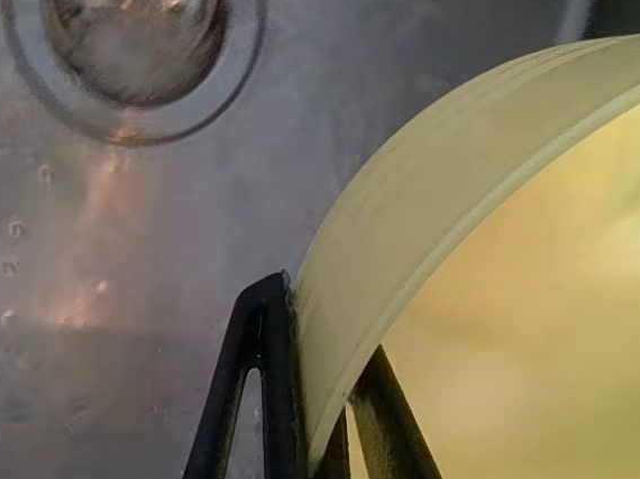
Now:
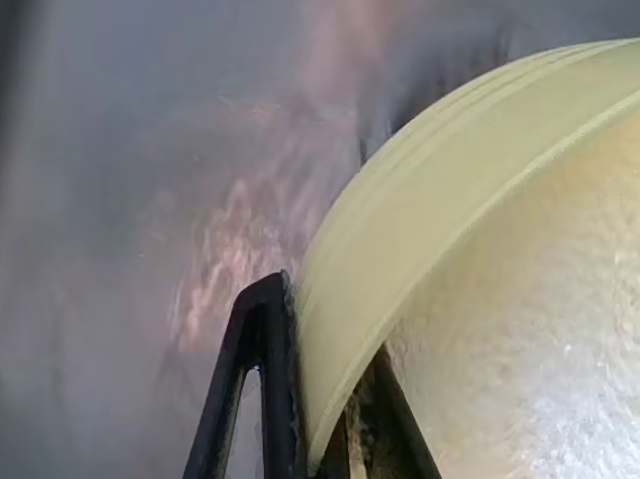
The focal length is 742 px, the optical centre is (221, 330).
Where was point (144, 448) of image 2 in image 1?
out of view
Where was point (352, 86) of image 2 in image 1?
out of view
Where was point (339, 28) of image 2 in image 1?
out of view
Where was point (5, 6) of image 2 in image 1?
out of view
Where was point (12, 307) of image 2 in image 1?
out of view
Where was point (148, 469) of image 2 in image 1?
out of view
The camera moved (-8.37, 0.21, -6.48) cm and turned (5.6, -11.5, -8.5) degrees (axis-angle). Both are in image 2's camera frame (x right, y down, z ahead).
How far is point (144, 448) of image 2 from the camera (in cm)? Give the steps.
Match in image 1: out of view, so can't triangulate
Estimated depth ≈ 42.7 cm
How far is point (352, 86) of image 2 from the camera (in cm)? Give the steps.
Match in image 1: out of view, so can't triangulate
Estimated depth ≈ 40.8 cm
